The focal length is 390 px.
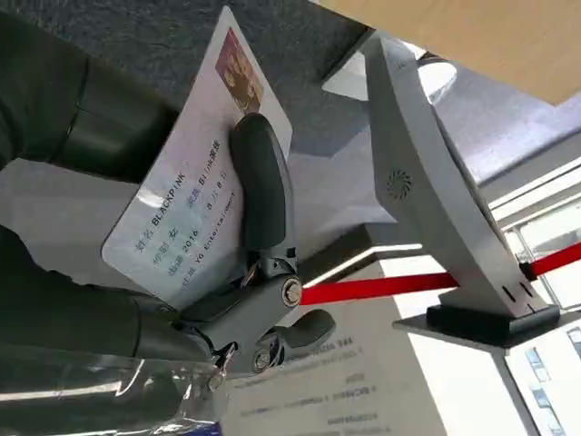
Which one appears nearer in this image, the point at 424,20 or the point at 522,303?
the point at 424,20

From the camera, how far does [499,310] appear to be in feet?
3.435

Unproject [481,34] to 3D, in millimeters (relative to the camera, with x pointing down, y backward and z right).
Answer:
(-152, -336, 158)

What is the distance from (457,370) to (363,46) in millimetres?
2750

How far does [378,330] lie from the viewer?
3.245 m

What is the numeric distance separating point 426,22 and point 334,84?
1.222 metres

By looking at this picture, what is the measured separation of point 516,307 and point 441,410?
2139 millimetres

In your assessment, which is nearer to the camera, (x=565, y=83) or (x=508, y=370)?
(x=565, y=83)

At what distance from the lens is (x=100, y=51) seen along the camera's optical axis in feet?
3.612

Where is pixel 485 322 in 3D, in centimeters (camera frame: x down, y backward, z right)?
(26.9, -104.2, 50.0)

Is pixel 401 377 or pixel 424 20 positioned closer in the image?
pixel 424 20

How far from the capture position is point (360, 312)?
11.171 feet

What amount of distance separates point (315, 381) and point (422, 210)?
9.854ft

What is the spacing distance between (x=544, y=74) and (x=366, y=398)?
3297 mm

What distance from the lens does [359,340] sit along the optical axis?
3387 millimetres

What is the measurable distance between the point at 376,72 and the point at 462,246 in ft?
2.074

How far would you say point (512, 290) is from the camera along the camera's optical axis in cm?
110.0

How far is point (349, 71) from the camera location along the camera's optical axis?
4.698 feet

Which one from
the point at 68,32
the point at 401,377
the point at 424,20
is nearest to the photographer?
the point at 424,20

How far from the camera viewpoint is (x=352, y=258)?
3451mm

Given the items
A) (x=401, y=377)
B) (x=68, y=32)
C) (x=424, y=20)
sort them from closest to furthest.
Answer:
(x=424, y=20) → (x=68, y=32) → (x=401, y=377)

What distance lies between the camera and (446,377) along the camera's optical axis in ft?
9.923

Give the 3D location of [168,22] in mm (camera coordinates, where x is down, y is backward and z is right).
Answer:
(-551, -1081, -344)
